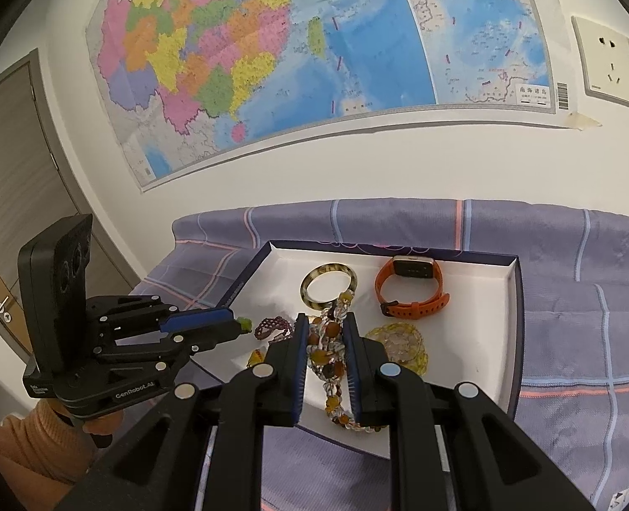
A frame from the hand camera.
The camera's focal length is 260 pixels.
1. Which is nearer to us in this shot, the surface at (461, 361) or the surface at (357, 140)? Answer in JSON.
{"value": "surface at (461, 361)"}
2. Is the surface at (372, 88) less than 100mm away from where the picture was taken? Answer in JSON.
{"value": false}
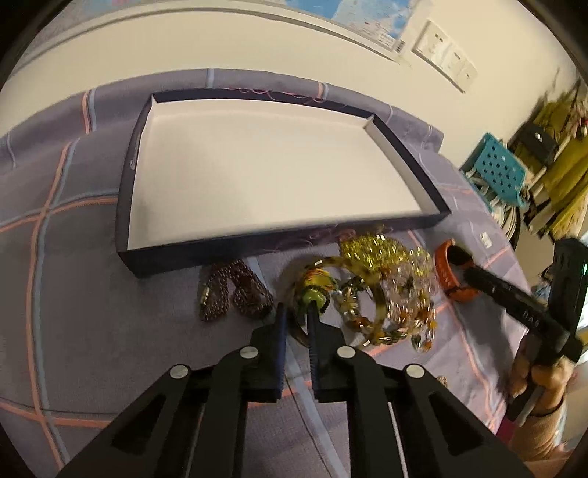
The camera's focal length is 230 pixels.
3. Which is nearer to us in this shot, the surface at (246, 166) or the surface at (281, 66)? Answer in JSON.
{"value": "surface at (246, 166)"}
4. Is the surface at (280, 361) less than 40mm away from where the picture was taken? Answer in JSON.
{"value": false}
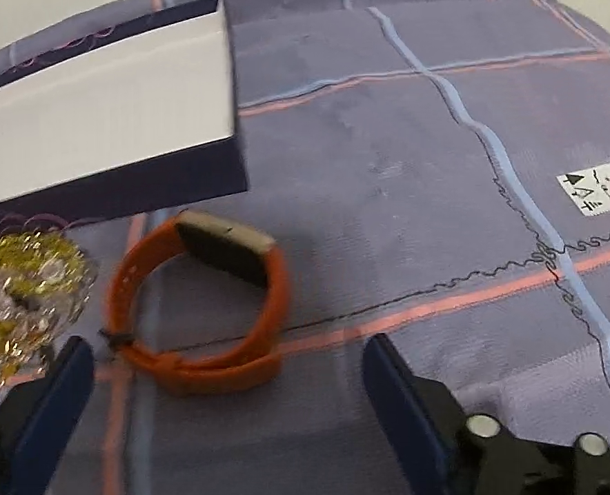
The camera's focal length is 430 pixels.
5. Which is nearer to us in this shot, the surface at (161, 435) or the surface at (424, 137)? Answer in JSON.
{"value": "surface at (161, 435)"}
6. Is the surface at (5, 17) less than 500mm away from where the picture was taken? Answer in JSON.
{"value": true}
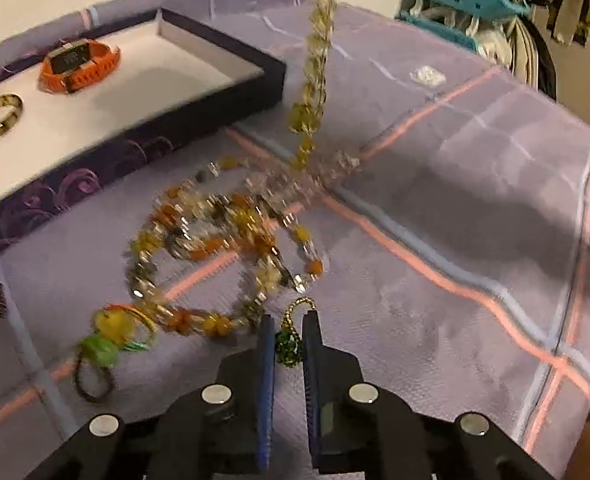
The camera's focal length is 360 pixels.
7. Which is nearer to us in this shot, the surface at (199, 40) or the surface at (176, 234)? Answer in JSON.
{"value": "surface at (176, 234)"}
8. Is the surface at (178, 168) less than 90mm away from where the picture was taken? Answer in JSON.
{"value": false}
